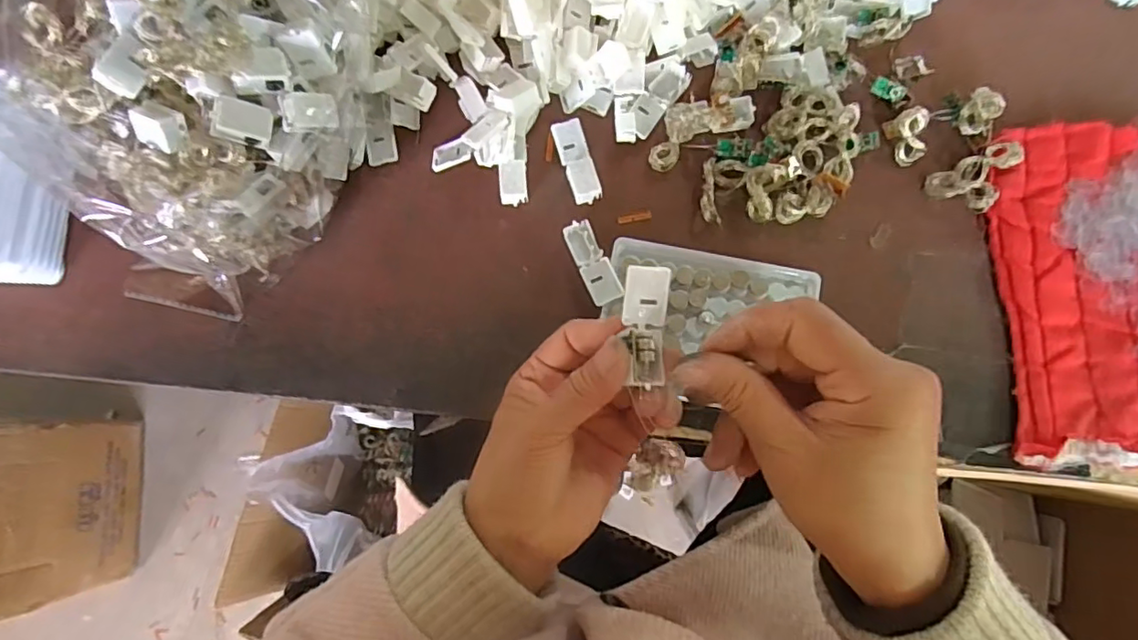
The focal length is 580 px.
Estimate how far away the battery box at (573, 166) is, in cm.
38.0
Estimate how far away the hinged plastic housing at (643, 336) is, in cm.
25.9
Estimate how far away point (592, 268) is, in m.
0.363
